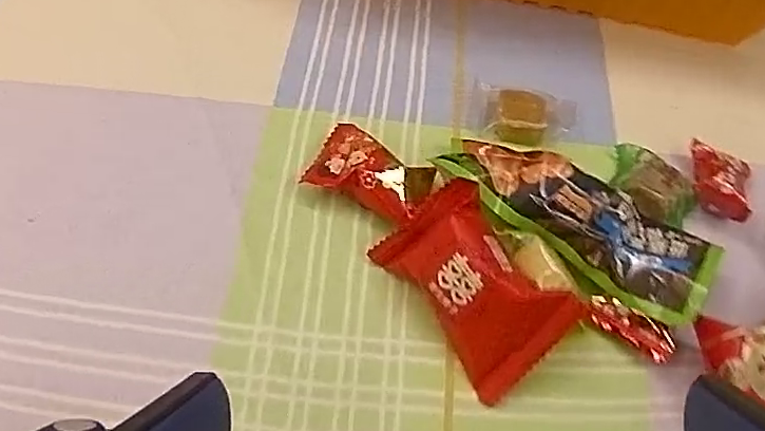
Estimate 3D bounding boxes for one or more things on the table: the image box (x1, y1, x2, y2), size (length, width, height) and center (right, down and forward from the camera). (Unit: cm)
1. red snack packet: [369, 181, 585, 406], [6.8, 3.3, 3.4], [3.0, 2.5, 26.4] cm
2. red snack packet: [690, 139, 751, 222], [3.6, 2.2, 1.9], [14.3, -1.3, 31.6] cm

